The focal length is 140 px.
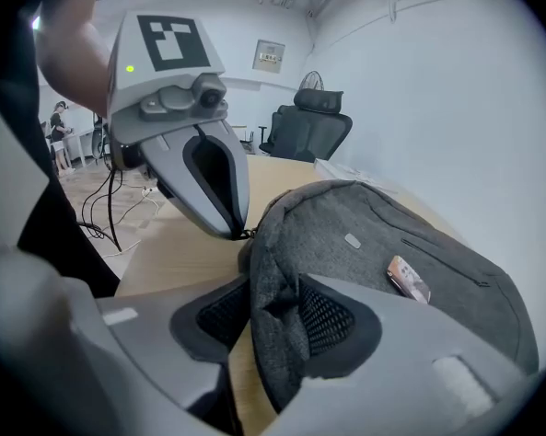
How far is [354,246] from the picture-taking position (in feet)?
0.478

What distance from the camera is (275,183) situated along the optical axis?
32.3 cm

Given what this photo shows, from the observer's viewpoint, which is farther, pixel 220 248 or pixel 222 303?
pixel 220 248

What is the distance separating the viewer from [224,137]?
121 mm

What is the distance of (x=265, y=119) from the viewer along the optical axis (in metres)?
2.141

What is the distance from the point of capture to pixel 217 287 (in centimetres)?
7.7

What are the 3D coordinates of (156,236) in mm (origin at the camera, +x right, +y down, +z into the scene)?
(-152, 27, 152)

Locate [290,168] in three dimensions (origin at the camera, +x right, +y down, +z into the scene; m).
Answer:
(0.055, -0.156, 0.419)

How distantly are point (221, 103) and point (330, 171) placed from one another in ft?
1.099

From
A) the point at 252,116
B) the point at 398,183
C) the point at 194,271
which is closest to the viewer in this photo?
the point at 194,271

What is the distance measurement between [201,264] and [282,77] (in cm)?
286.3

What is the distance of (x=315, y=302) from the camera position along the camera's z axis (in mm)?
76

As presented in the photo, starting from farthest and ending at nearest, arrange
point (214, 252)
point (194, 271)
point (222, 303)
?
point (214, 252), point (194, 271), point (222, 303)

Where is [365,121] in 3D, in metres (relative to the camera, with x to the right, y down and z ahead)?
(0.730, -0.749, 0.820)

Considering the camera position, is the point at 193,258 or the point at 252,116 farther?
the point at 252,116

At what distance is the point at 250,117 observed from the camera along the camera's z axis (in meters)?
2.081

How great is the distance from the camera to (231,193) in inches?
5.04

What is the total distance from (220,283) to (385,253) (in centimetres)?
18.3

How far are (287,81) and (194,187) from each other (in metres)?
2.829

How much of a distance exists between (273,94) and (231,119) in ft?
2.795

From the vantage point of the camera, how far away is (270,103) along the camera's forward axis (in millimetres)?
1968

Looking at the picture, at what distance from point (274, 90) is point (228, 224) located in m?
2.771

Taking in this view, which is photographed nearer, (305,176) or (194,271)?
(194,271)
